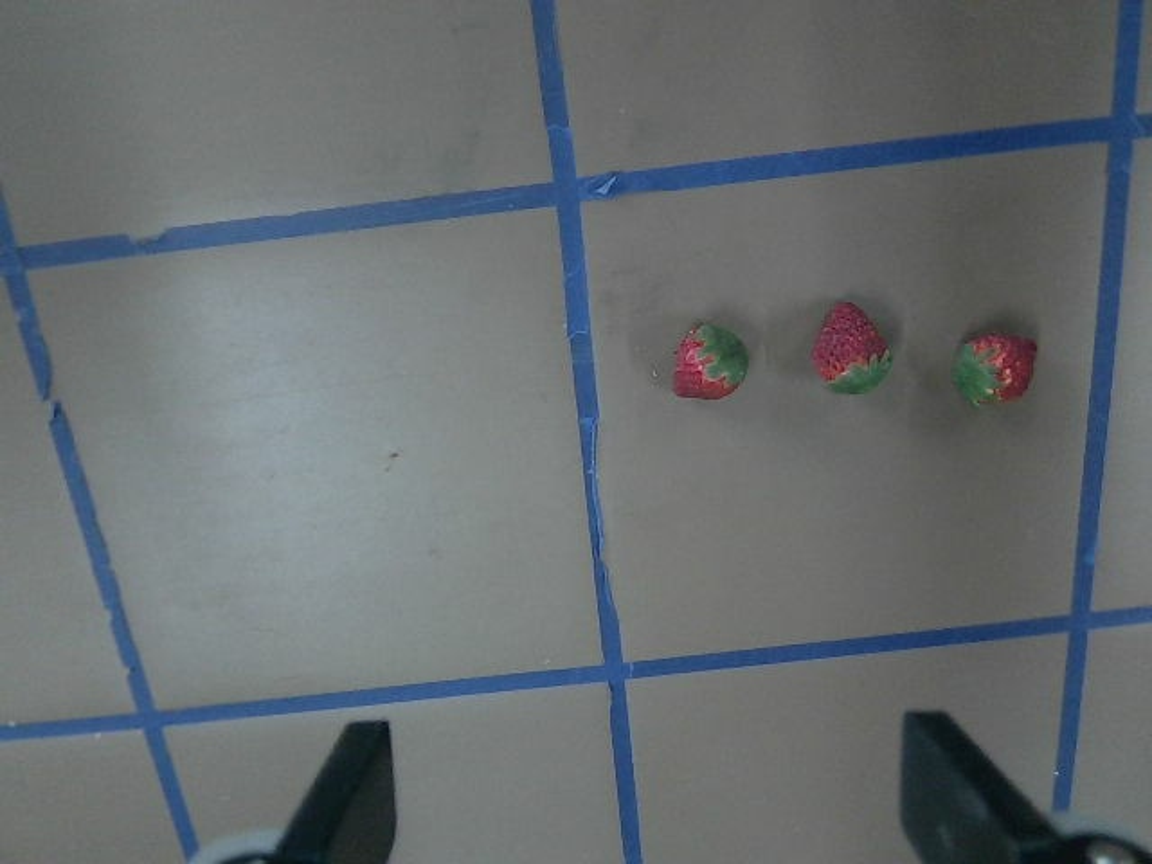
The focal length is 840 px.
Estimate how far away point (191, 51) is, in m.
0.338
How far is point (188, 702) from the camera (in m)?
0.432
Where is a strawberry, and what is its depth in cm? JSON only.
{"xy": [850, 351], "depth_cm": 35.0}
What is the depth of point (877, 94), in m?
0.347
